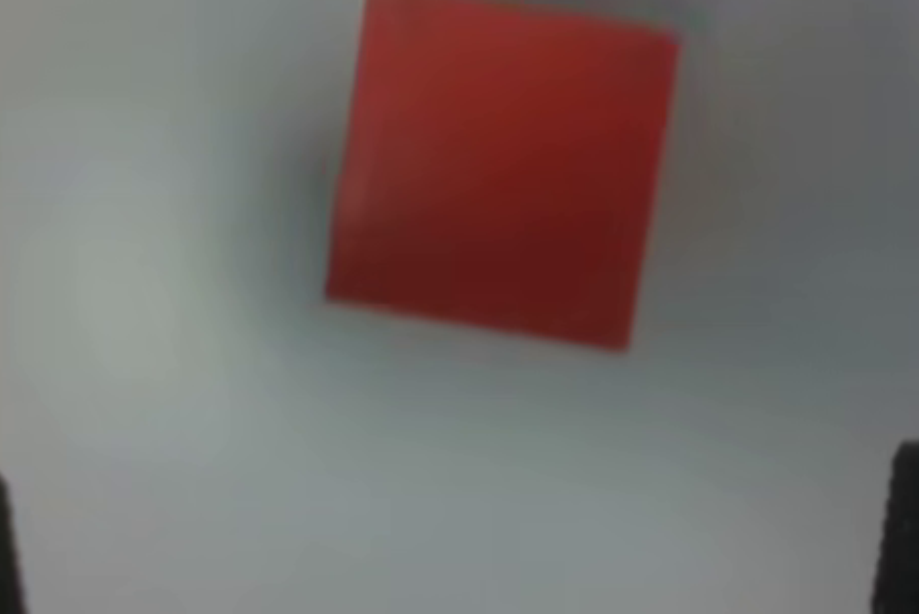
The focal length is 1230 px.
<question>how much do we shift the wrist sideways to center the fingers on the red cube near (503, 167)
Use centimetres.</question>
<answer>Right by 1.2 cm.</answer>
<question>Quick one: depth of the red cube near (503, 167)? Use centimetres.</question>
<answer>15.2 cm.</answer>
